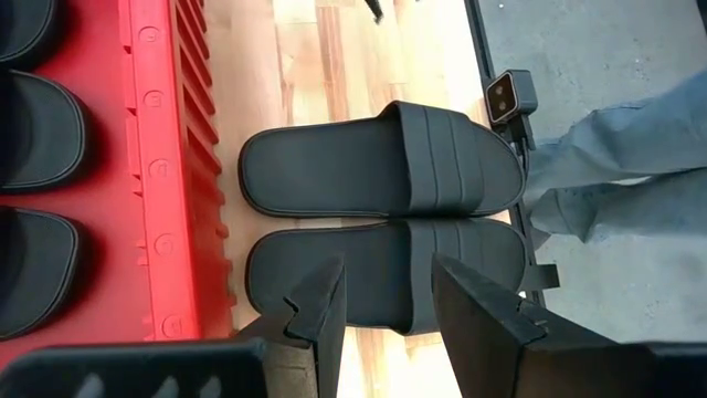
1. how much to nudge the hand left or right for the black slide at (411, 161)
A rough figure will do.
0.04 metres right
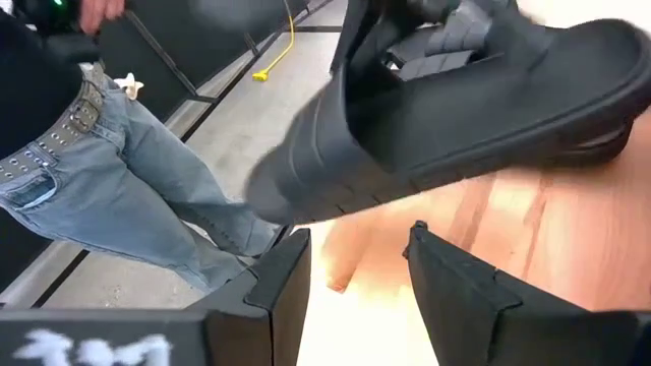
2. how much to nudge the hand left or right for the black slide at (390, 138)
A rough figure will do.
0.03 metres right
